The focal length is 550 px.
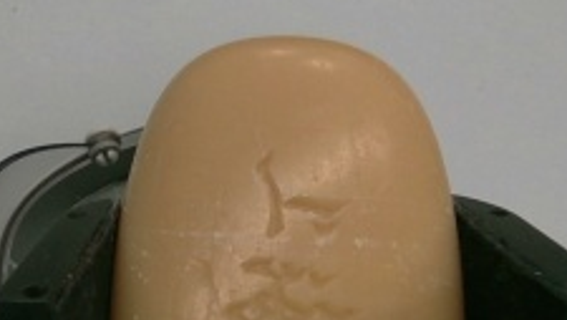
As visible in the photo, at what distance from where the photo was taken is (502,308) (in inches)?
3.18

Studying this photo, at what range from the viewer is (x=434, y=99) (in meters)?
0.25

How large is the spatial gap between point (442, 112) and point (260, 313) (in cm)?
18.8

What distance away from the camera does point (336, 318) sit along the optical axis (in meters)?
0.07

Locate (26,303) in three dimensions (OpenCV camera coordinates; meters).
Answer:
(-0.031, 0.017, 0.061)

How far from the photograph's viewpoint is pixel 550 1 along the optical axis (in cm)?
29.7

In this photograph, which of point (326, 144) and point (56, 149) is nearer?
point (326, 144)

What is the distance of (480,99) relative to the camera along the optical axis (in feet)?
0.82

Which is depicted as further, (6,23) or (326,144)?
(6,23)

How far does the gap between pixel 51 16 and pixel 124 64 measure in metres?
0.04

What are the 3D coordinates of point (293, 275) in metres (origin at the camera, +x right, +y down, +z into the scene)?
(0.001, 0.016, 0.076)

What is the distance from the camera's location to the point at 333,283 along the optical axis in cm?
7.6

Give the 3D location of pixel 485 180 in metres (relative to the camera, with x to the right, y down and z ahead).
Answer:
(0.079, 0.009, 0.226)

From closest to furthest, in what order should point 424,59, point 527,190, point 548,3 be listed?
point 527,190
point 424,59
point 548,3

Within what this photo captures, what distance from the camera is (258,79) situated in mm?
91

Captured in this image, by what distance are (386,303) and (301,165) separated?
0.02 metres

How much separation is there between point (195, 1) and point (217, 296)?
0.686ft

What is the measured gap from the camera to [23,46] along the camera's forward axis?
227 millimetres

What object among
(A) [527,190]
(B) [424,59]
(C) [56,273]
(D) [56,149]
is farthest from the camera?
(B) [424,59]

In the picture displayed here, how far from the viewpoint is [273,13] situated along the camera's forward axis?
10.29 inches

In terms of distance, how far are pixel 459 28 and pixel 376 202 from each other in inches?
8.46

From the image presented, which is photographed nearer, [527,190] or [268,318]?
[268,318]
